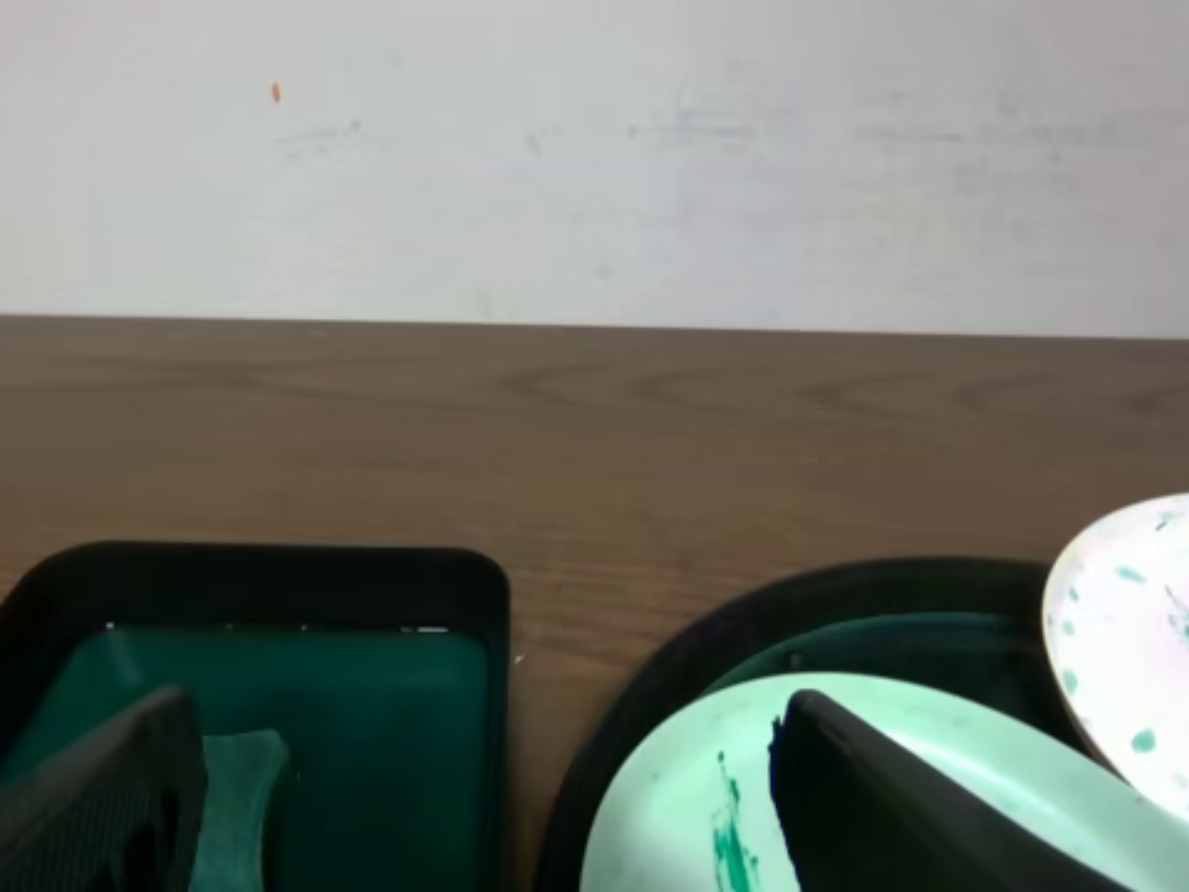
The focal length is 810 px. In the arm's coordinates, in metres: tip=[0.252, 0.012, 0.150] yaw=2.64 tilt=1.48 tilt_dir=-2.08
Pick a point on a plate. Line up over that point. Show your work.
Plate: pixel (667, 818)
Spot straight below the gripper: below the picture
Gap right in the picture ≈ 0.058 m
Gap up in the picture ≈ 0.092 m
Picture right, in the arm's axes = (cos(yaw), sin(yaw)) = (cos(2.64), sin(2.64)) = (-0.877, 0.481)
Picture up, in the arm's axes = (-sin(yaw), cos(yaw)) = (-0.481, -0.877)
Move = gap right * picture right + gap up * picture up = 0.058 * (-0.877, 0.481) + 0.092 * (-0.481, -0.877) = (-0.095, -0.053) m
Goal = tip + move = (0.252, 0.012) + (-0.095, -0.053) = (0.157, -0.041) m
Length of the move = sqrt((-0.095)^2 + (-0.053)^2) = 0.109 m
Lined up before the move (within 0.02 m)? 0.109 >= 0.02, so no
